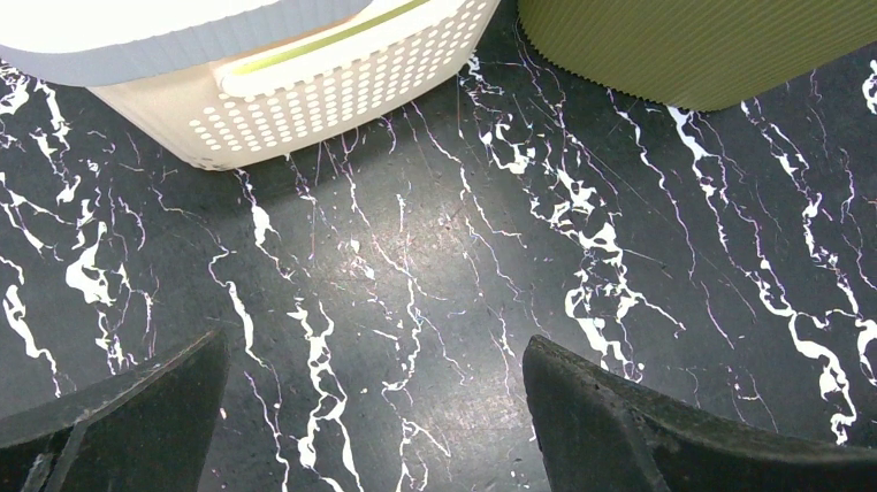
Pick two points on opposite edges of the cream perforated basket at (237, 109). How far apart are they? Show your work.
Physical span: about 20.3 cm
Edge pixels: (147, 132), (482, 30)
Apparent span = sqrt((482 - 147)^2 + (132 - 30)^2) = 350 px
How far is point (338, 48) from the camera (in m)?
0.22
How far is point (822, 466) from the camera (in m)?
0.05
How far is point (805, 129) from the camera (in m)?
0.38
